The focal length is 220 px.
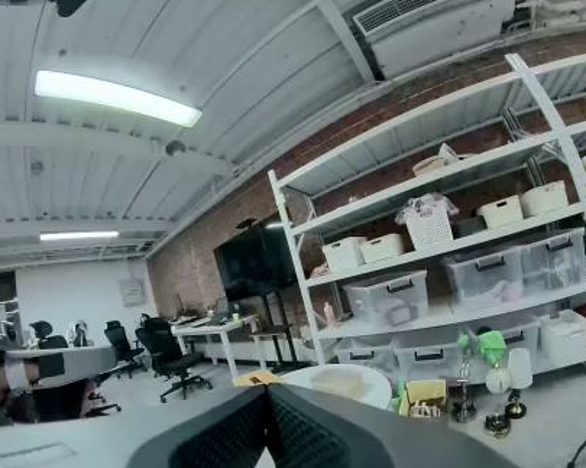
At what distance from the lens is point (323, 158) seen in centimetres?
157.3

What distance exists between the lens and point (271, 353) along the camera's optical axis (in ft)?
8.078

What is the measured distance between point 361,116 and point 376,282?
61.04 inches

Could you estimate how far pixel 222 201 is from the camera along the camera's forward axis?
3.058 m

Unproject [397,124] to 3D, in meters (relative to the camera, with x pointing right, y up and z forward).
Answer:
(0.646, 0.694, 1.311)

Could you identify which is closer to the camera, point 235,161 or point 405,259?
point 405,259

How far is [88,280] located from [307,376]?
5.353 m

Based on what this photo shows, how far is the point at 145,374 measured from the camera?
9.567 ft

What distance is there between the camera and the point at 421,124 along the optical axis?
1424mm

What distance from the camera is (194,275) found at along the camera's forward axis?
11.257 ft

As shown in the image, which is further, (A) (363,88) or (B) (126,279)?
(B) (126,279)

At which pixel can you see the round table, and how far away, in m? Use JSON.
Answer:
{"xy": [374, 387], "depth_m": 0.544}

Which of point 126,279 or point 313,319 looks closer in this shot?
point 313,319

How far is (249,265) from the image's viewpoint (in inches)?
85.63

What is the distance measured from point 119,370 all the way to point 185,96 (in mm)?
4941

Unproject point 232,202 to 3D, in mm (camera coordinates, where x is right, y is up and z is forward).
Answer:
(-811, 437, 2949)

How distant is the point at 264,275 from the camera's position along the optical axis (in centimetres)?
207.0

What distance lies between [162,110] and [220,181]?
1.585 metres
